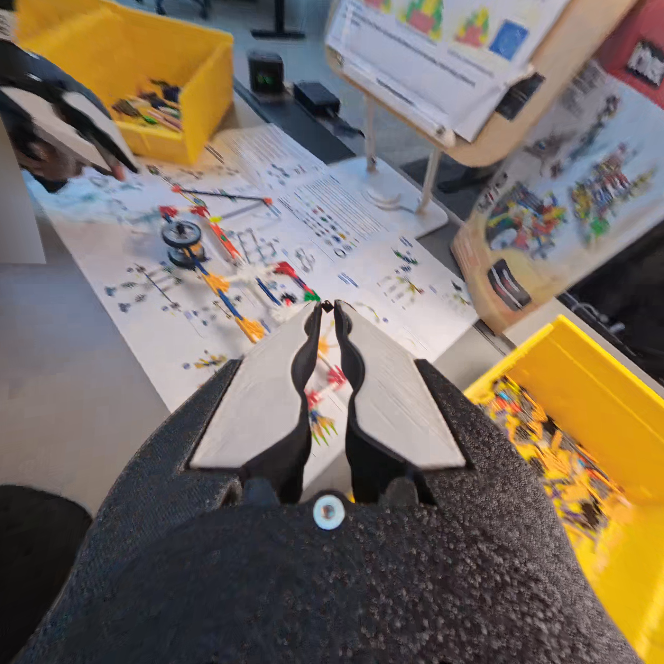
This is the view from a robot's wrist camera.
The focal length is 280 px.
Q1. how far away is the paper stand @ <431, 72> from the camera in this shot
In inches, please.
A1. About 13.1 in.

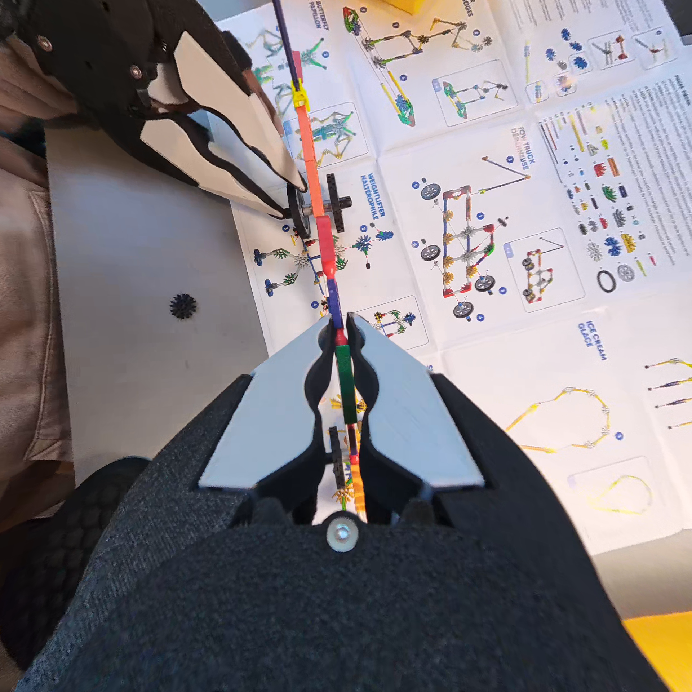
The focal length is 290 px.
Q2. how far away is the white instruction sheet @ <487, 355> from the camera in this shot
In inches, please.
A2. About 9.9 in.

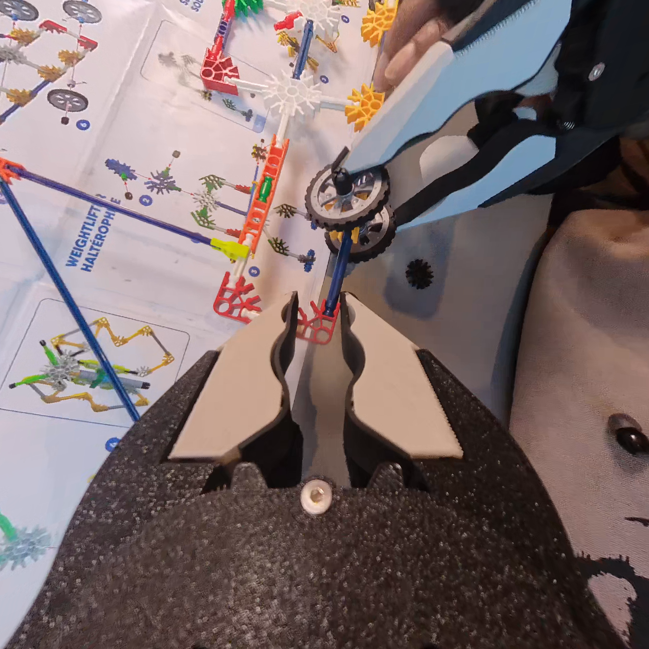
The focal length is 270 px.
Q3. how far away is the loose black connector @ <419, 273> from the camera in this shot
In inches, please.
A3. About 8.2 in.

